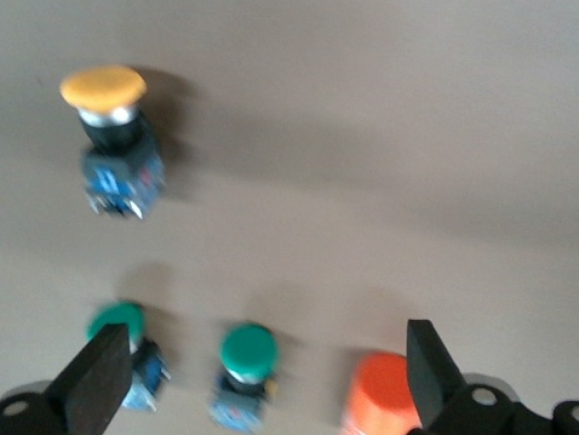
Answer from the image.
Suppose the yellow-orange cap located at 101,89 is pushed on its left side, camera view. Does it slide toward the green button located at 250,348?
yes
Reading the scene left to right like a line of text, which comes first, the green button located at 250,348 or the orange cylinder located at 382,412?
the green button
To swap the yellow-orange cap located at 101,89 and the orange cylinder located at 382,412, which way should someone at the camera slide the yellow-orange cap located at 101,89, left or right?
right
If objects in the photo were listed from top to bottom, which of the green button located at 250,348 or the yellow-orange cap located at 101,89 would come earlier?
the yellow-orange cap
